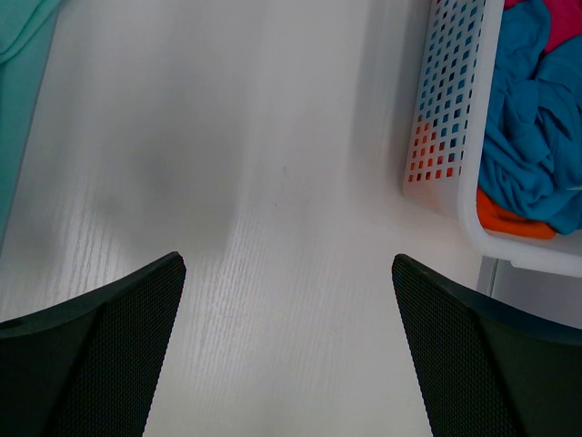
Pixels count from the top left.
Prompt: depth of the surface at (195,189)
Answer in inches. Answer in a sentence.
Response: The surface at (195,189) appears at a camera distance of 10in.

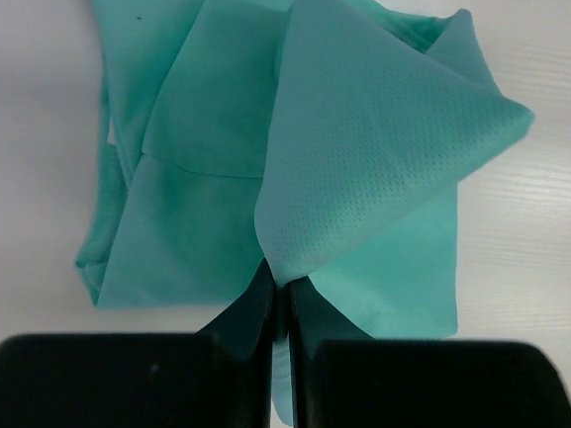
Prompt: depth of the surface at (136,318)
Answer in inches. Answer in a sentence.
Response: The surface at (136,318) appears at a camera distance of 9in.

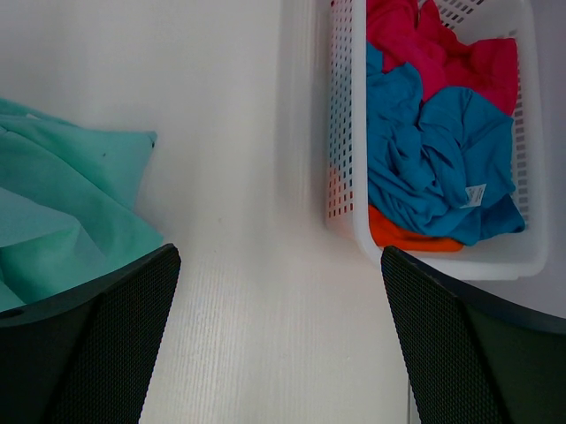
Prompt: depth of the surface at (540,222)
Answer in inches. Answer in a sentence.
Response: The surface at (540,222) appears at a camera distance of 15in.

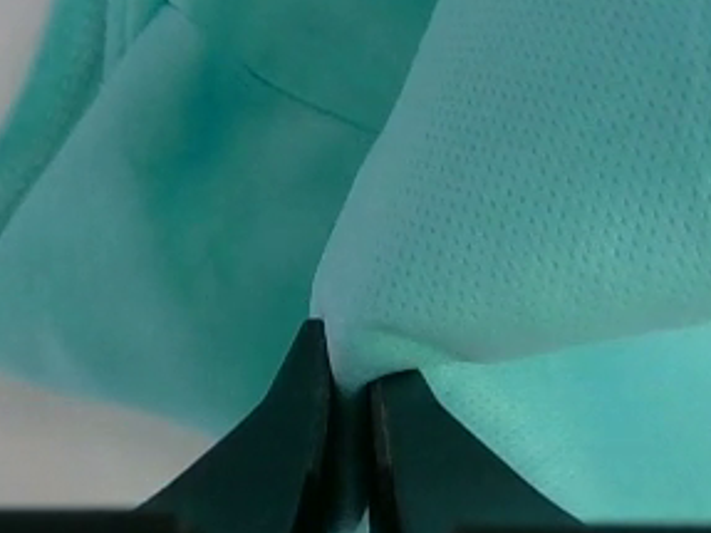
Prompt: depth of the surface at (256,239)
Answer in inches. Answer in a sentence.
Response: The surface at (256,239) appears at a camera distance of 9in.

